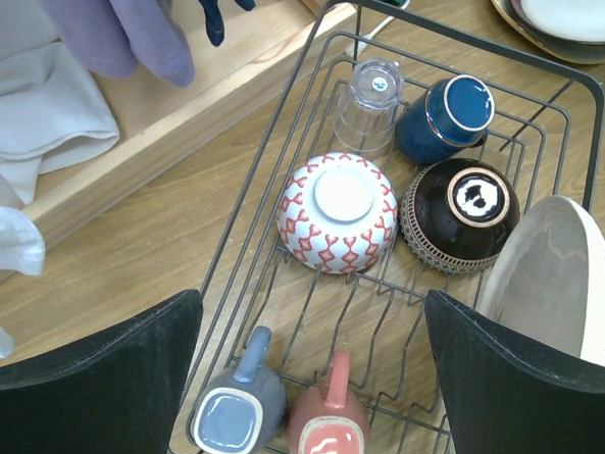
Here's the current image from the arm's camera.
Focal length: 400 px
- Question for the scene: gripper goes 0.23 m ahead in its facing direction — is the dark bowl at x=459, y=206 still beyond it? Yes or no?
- no
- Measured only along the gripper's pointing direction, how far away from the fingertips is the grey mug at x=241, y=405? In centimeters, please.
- 0.8 cm
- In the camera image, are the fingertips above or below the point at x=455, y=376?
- above
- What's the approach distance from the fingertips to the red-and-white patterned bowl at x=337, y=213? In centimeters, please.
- 15.2 cm
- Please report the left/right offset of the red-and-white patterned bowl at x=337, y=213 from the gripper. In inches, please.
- 0.5 in to the right
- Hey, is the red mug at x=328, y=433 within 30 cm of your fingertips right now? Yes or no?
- yes
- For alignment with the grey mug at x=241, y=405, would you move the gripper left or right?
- left
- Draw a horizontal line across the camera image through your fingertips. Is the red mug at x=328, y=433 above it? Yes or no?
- no
